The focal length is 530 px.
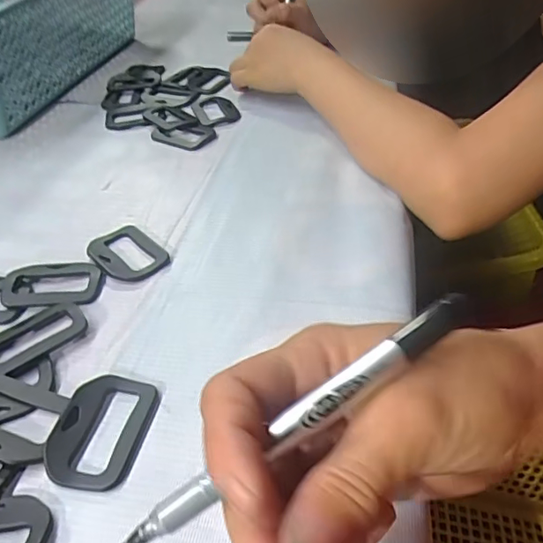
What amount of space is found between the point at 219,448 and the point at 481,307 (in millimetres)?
508

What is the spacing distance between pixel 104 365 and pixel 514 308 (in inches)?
18.46

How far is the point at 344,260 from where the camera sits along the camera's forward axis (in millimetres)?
355

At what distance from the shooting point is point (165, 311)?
1.084 feet

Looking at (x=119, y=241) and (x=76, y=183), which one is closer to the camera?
(x=119, y=241)

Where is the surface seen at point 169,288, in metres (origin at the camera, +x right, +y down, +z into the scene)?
(-0.066, 0.011, 0.345)

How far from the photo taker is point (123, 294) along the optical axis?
0.34 meters

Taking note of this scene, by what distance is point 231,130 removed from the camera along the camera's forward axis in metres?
0.51

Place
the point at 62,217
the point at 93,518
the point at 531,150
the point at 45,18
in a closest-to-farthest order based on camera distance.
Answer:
the point at 93,518
the point at 531,150
the point at 62,217
the point at 45,18

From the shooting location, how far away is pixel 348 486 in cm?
14.0

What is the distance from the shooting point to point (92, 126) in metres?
0.54

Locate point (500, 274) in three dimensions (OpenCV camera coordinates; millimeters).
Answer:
(241, 3, 557)

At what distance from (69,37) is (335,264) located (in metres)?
0.44

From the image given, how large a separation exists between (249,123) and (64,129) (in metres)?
0.19

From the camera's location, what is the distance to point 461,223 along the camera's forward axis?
37.6 cm

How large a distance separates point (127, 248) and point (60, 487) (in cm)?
17.9

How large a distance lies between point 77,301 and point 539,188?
1.072 ft

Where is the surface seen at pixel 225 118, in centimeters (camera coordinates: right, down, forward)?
(-4.6, -15.2, 52.7)

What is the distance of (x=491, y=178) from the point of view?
366 mm

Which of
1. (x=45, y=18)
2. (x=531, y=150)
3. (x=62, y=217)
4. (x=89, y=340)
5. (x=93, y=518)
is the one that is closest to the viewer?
(x=93, y=518)

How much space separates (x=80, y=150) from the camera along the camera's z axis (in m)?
0.51

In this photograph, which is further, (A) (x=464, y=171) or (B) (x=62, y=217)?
(B) (x=62, y=217)

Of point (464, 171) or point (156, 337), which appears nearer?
point (156, 337)
